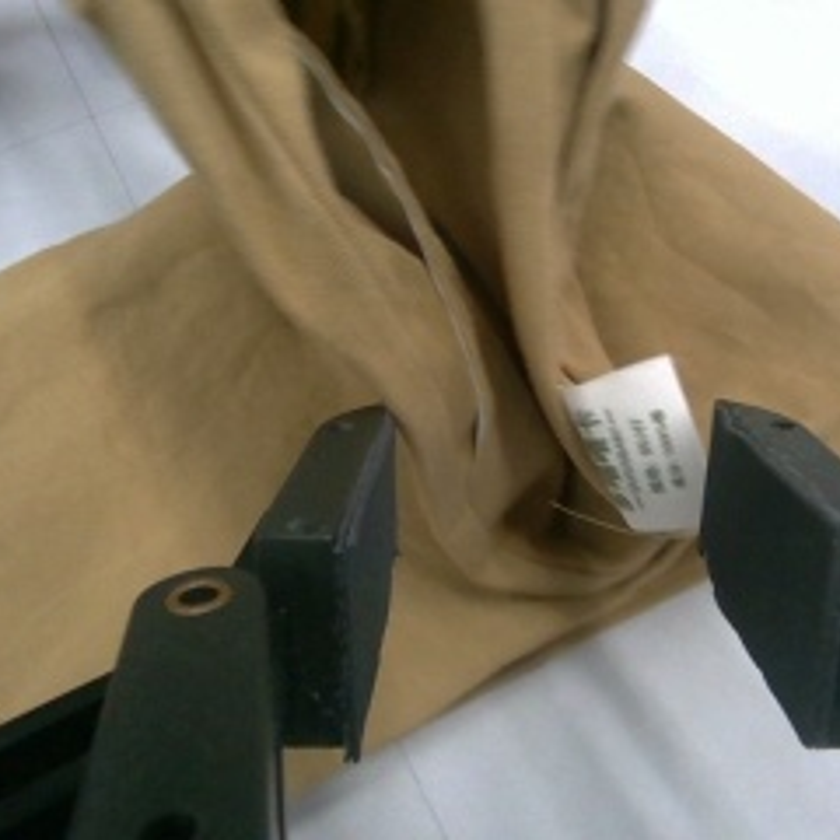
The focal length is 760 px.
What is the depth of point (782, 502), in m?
0.080
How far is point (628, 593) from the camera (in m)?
0.148
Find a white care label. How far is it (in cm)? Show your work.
Location: (628, 407)
Opposite edges: (601, 468), (693, 435)
Apparent span = √((693 - 601)² + (468 - 435)²) = 98 px
Real span ≈ 1.5 cm
Depth = focal length × real span / apparent span = 760 × 1.5 / 98 = 11.6 cm
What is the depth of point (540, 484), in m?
0.141
